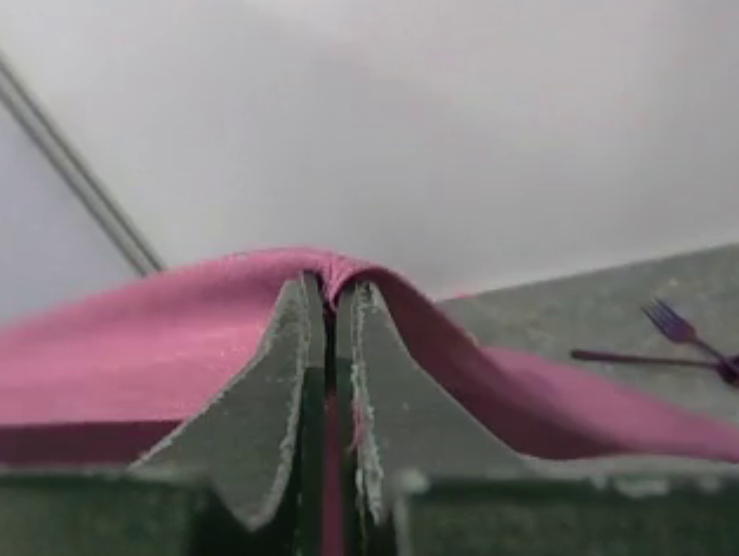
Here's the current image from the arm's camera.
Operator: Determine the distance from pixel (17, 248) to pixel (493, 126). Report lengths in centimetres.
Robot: 60.2 cm
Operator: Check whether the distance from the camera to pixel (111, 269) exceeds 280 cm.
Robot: no
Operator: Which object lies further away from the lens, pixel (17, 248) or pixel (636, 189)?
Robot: pixel (17, 248)
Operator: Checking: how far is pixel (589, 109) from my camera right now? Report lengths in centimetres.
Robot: 91.3 cm
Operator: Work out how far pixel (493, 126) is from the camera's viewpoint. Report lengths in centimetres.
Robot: 96.3 cm
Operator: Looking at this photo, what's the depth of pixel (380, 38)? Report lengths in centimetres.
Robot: 93.5 cm
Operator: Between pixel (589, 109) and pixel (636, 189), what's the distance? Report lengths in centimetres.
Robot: 10.4 cm
